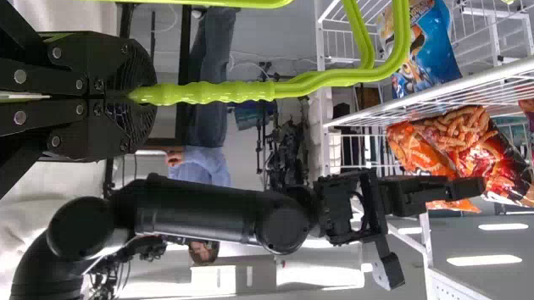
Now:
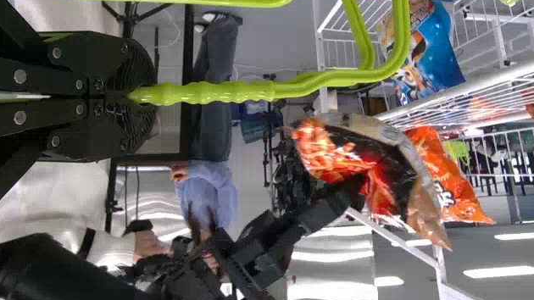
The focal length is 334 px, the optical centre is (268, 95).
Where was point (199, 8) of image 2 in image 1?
out of view
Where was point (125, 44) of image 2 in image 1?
on the gripper
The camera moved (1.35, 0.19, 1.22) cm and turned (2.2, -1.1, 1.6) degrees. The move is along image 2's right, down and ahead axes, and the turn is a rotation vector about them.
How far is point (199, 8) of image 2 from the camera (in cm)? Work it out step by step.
In image 1: out of view, so can't triangulate
Depth by eye ≈ 201.9 cm
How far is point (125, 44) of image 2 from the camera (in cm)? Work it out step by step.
In image 1: it moves with the camera, so can't triangulate
Depth by eye ≈ 16.0 cm
